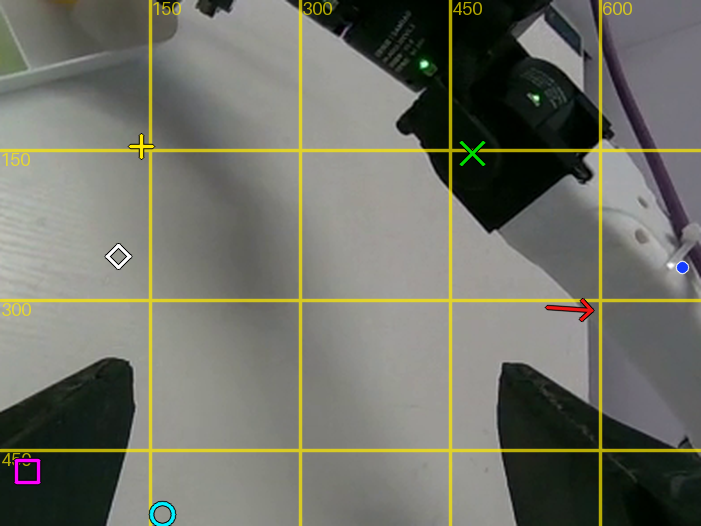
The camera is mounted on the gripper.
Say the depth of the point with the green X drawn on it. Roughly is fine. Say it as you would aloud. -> three hundred thirty-three millimetres
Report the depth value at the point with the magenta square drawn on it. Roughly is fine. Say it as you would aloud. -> ninety-eight millimetres
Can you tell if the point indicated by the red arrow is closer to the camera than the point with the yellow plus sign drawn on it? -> yes
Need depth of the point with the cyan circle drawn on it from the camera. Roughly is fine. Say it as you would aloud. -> four hundred ten millimetres
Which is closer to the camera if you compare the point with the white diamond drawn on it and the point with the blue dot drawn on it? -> the point with the blue dot drawn on it
